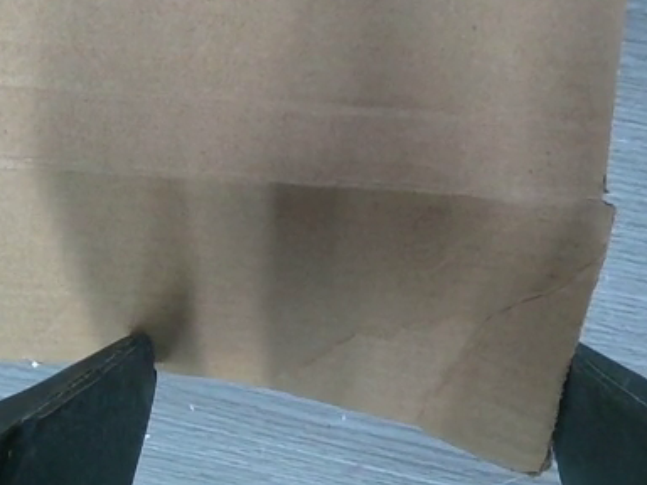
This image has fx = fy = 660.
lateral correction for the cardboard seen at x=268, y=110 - Left
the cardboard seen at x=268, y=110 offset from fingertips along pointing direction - 1.9 centimeters
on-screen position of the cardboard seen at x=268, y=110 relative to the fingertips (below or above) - Above
